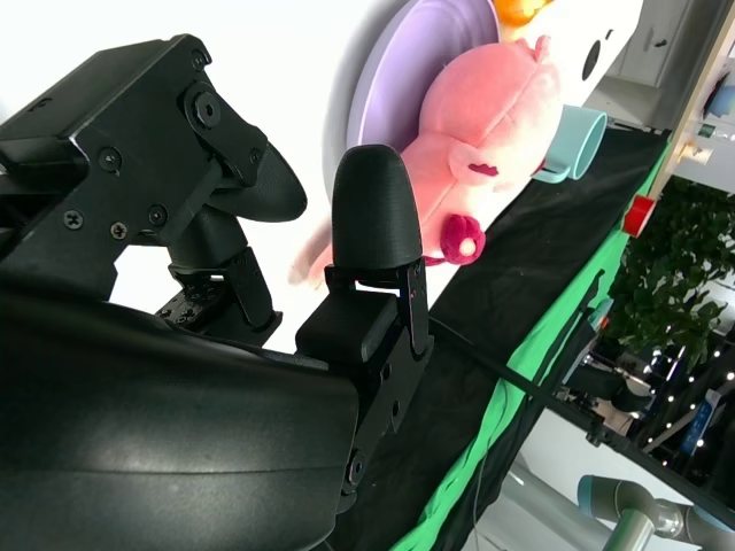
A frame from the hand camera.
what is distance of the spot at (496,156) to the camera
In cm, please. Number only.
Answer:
31.4
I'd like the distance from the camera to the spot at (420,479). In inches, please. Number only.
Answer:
33.9
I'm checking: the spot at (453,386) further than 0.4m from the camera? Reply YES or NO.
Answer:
YES
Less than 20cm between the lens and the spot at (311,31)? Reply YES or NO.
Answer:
NO
